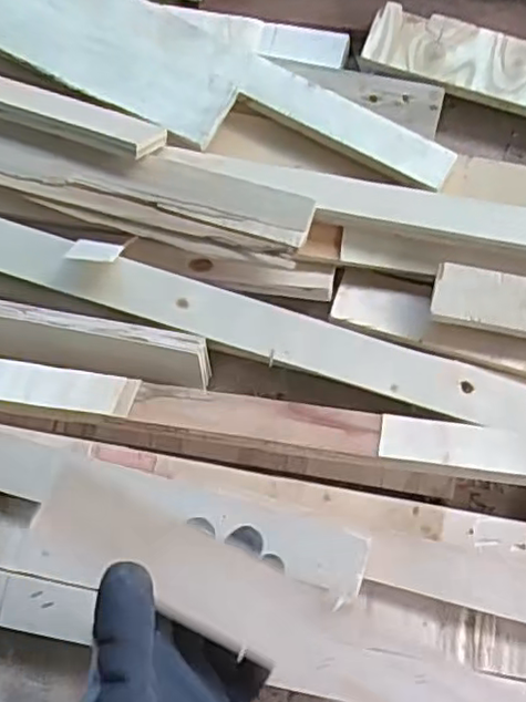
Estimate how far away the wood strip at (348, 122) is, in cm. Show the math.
Endpoints: (241, 74), (446, 176)
Actual span ≈ 17.7 cm
Span in pixels = √((446 - 241)² + (176 - 74)²) = 229 px
Focal length ≈ 700 px
Depth = focal length × actual span / span in pixels = 700 × 17.7 / 229 = 54.1 cm
